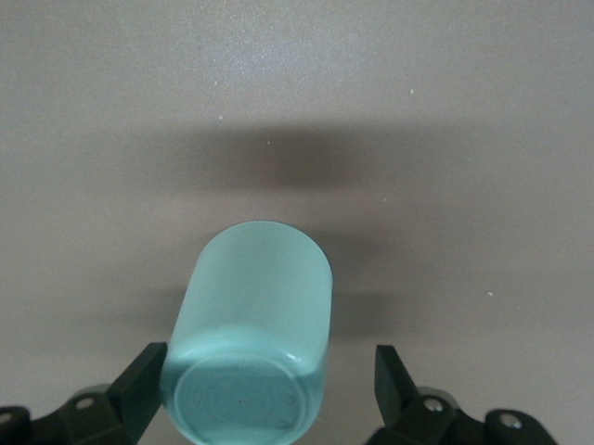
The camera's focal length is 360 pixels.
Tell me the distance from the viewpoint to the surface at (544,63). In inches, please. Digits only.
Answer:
6.2
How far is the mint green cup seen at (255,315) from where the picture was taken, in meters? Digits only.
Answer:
0.124
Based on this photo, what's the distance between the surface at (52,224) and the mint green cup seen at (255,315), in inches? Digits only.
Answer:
5.2
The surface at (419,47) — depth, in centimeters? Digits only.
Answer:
15.7
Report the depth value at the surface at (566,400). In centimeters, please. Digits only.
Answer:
22.2
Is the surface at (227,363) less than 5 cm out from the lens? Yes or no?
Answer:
no
